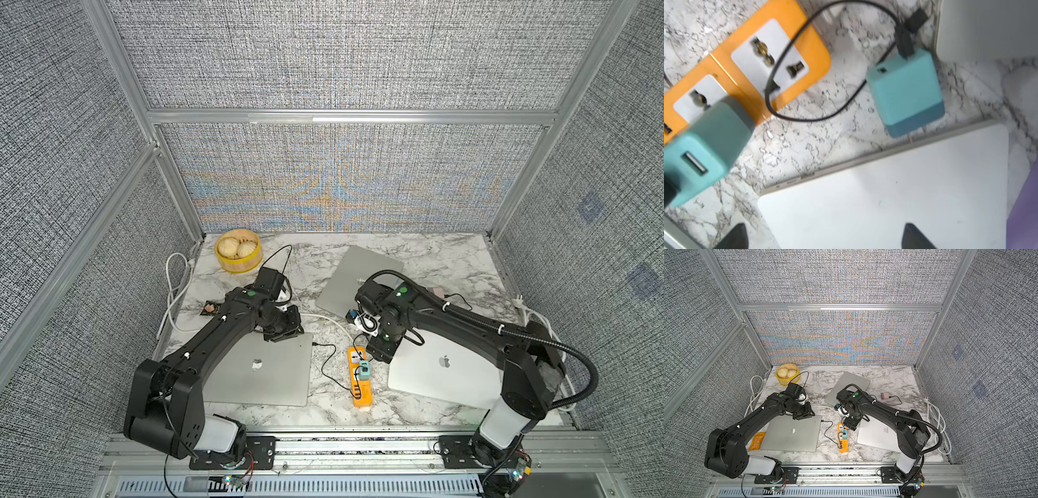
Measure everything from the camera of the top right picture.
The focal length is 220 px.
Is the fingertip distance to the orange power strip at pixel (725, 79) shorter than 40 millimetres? no
